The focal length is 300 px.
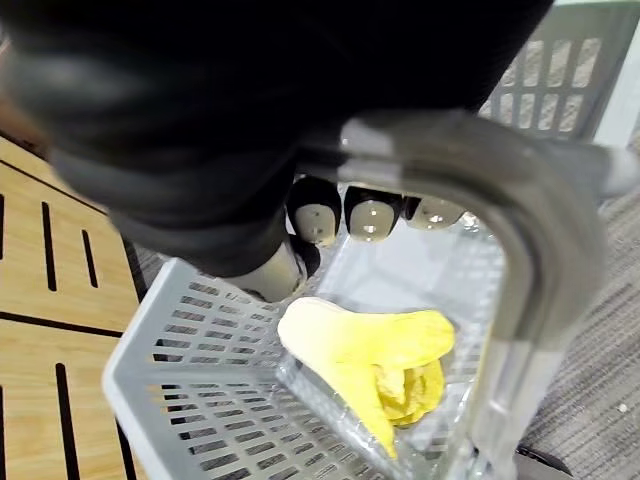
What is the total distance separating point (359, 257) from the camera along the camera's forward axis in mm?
376

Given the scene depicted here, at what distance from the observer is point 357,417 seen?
0.31m

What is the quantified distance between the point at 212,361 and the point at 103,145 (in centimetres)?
29.2

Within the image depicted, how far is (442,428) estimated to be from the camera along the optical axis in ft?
0.96

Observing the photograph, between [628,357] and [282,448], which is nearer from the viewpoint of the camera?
[282,448]

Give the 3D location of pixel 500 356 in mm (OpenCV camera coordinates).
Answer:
(47, 26, 76)

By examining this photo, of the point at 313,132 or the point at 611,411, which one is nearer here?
the point at 313,132

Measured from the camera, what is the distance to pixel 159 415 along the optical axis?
23.5 cm

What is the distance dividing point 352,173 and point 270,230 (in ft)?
0.08

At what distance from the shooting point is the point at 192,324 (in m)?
0.28

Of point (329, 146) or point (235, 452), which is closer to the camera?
point (329, 146)

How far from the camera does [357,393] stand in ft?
0.97

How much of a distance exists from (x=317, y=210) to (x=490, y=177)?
5.5cm

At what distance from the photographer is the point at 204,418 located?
0.857 ft

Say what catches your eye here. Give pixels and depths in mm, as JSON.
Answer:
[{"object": "grey plastic basket", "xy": [189, 401], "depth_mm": 265}]

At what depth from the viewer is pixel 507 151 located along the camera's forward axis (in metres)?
0.05

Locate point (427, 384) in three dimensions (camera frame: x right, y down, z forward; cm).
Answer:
(11.4, 13.1, 29.9)

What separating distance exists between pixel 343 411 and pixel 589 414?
1.350ft
